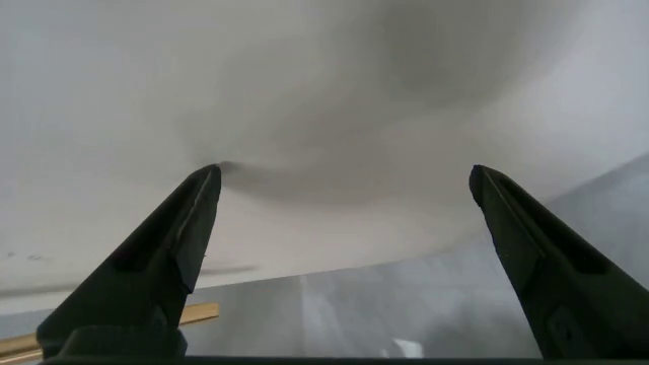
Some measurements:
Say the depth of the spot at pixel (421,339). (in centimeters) 70.5
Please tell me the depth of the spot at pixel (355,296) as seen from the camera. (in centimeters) 83.9
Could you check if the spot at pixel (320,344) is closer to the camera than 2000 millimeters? yes
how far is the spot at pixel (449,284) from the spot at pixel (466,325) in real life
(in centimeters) 8.1
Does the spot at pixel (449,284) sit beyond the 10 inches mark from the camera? yes
